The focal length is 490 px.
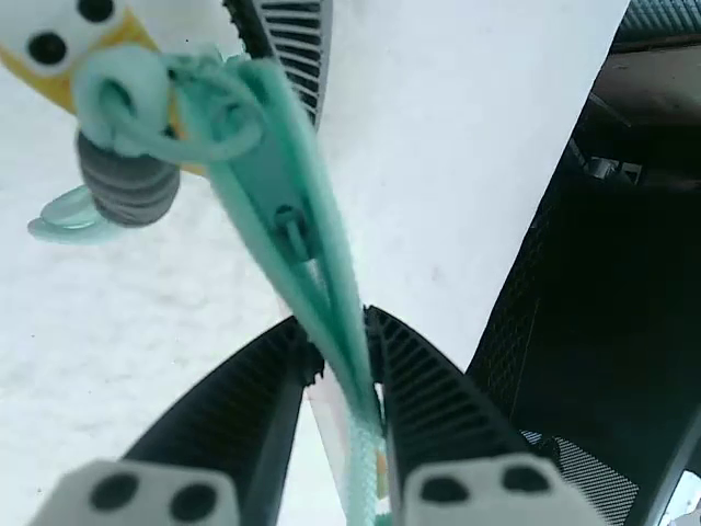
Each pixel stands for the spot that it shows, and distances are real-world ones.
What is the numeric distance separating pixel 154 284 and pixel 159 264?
13mm

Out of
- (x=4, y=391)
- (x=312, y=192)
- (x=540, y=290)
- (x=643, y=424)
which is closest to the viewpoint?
(x=312, y=192)

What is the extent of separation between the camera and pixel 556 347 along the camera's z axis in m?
0.749

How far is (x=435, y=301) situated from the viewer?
473 millimetres

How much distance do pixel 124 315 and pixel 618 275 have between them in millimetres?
651

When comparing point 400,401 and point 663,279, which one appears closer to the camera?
point 400,401

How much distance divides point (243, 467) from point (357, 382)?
0.045m

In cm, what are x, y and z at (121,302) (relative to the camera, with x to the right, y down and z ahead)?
(-14.1, 2.3, 29.1)

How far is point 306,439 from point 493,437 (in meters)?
0.347

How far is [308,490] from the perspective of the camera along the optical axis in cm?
43.5

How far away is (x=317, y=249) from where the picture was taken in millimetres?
117

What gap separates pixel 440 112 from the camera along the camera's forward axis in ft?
1.352

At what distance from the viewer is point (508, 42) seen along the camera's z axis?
43.8cm

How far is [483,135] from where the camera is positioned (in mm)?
455

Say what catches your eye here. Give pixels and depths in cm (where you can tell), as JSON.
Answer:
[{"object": "pouch", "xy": [290, 209], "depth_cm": 11.4}, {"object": "bead", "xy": [126, 181]}]

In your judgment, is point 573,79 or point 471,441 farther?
point 573,79

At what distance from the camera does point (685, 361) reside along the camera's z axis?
1.985 feet

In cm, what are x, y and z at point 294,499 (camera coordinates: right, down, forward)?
(-5.8, 20.3, 42.7)
